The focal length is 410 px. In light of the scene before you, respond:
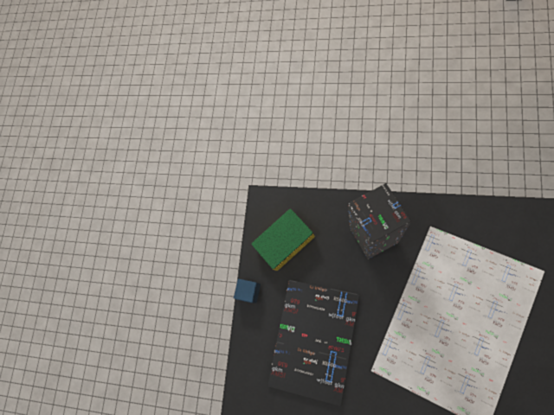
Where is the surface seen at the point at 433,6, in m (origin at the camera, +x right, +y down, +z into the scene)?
(0.690, -0.889, 1.799)

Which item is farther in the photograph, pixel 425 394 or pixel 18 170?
pixel 18 170

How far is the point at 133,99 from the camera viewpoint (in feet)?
6.48

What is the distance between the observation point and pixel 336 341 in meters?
0.77

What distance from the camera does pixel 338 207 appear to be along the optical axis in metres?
0.84

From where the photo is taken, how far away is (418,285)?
2.544 ft

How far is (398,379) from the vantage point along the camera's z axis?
0.74m

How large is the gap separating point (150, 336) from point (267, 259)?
109.4 centimetres

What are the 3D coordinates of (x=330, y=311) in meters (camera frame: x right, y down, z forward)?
(0.103, 0.201, 0.785)

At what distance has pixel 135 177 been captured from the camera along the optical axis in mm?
1868

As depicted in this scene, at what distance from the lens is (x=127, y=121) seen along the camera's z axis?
6.401 feet

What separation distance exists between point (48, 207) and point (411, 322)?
1.77m

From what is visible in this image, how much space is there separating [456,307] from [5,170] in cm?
212.7

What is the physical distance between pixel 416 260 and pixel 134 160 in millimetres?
1480

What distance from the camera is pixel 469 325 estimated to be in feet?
2.44

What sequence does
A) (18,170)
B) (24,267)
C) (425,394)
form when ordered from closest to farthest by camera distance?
(425,394) → (24,267) → (18,170)
